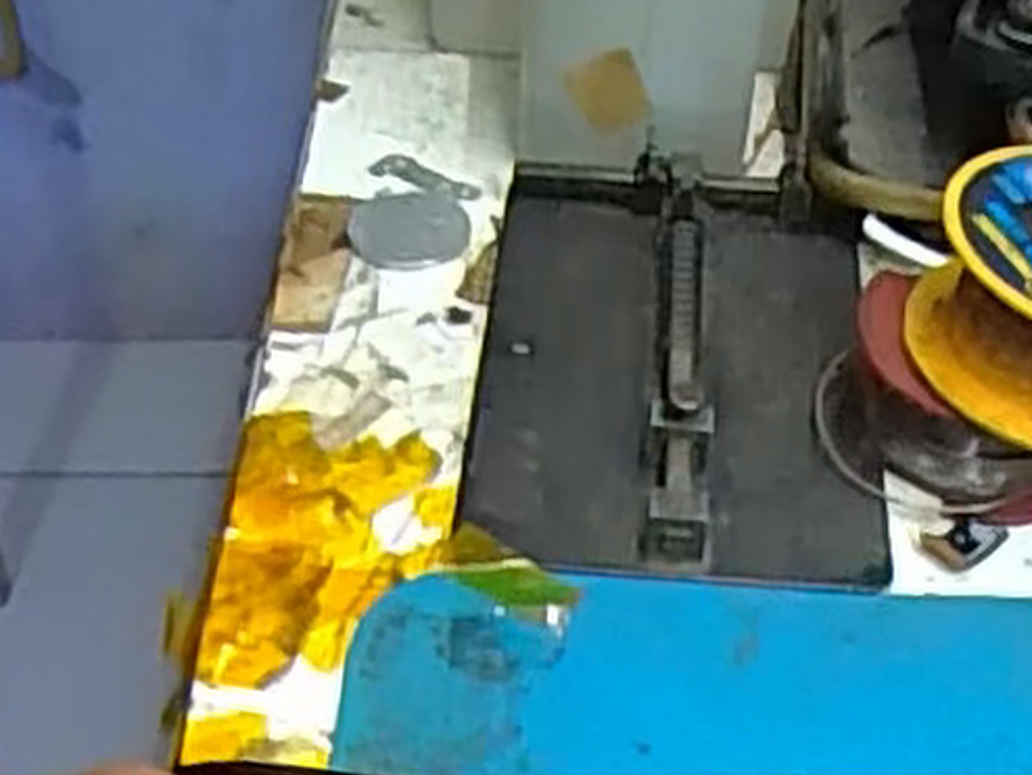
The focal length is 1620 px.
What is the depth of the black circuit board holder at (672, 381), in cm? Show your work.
Endpoints: (455, 509), (884, 509)
Real span ≈ 8.7 cm
Span in the image = 884 − 455 = 429 px
Depth = focal length × real span / span in the image = 1620 × 8.7 / 429 = 32.9 cm
